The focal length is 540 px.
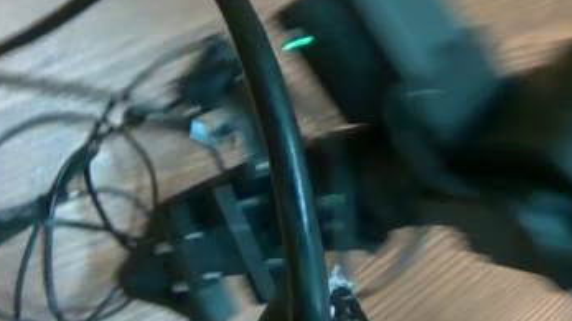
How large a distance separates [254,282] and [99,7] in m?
0.337

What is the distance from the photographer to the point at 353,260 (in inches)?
22.11

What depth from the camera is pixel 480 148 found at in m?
0.185

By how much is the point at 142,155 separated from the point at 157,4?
0.146 metres

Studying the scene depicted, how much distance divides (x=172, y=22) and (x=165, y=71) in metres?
0.050

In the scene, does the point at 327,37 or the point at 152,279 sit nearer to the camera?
the point at 327,37

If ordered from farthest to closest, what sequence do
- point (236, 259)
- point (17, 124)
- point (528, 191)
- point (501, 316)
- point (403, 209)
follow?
1. point (501, 316)
2. point (17, 124)
3. point (236, 259)
4. point (403, 209)
5. point (528, 191)

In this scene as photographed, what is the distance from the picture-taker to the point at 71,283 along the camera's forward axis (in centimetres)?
44.9

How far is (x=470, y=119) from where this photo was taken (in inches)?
8.01

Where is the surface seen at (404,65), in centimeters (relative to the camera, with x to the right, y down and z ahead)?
(4.6, -3.7, 20.1)

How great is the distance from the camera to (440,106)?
201mm

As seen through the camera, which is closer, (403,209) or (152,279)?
(403,209)

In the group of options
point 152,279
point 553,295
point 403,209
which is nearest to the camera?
point 403,209

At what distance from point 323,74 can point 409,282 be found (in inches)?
16.40

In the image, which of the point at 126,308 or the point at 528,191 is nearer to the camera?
the point at 528,191

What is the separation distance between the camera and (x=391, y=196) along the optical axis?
0.241 m

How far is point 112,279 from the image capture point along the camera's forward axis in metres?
0.463

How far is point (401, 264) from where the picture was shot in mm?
586

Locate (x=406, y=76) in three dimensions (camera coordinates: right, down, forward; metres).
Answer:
(0.047, -0.032, 0.202)

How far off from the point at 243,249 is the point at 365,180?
6.7 cm

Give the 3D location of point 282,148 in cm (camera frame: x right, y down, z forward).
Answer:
(0.0, -0.2, 8.7)

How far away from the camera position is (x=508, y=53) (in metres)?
0.706

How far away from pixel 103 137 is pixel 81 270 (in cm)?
11.2
